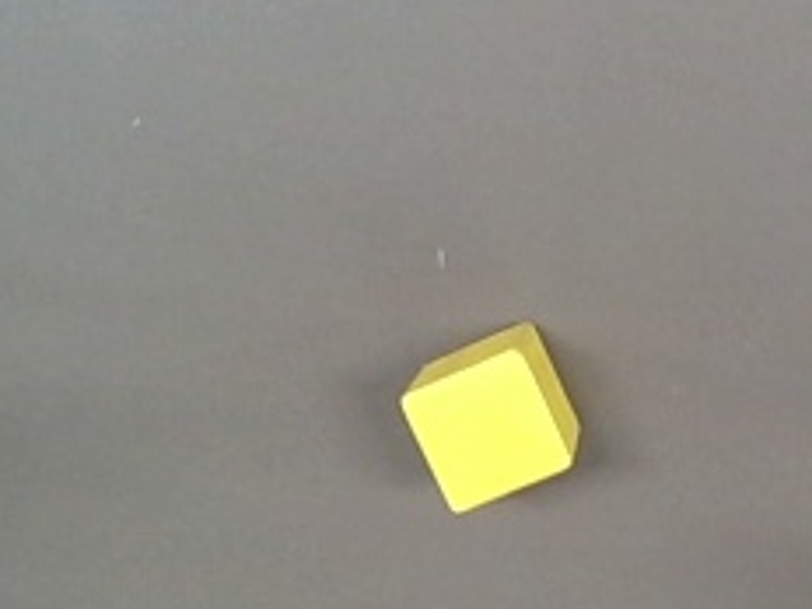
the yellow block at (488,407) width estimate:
5.5cm.
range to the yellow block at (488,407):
49.5cm.
